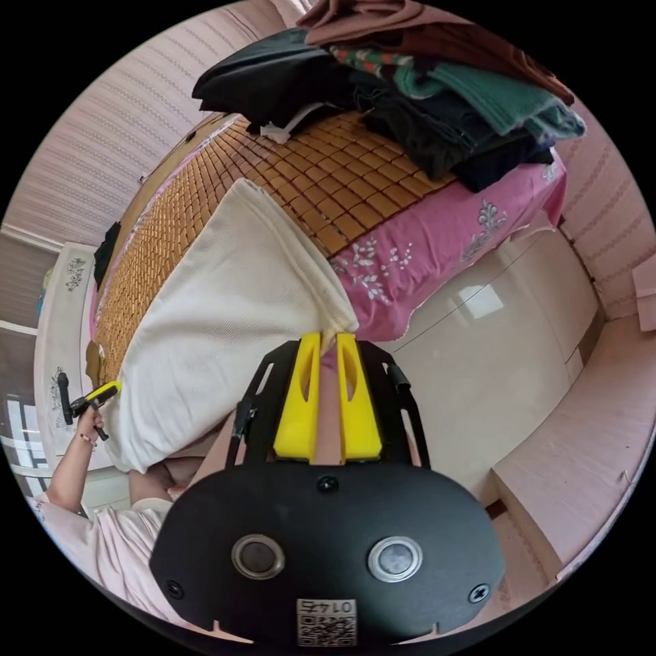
Please report the distance between the lens and pixel (220,179). I need it in centimetres. Leave out the unit.
Answer:
33.8
Pixel (404,187) is how far from the camera, in centimetres? Leave out the unit.
Answer:
19.4
Estimate how far from the lens pixel (299,180) is. I need it in centimetres. Leave out the unit.
Answer:
24.9
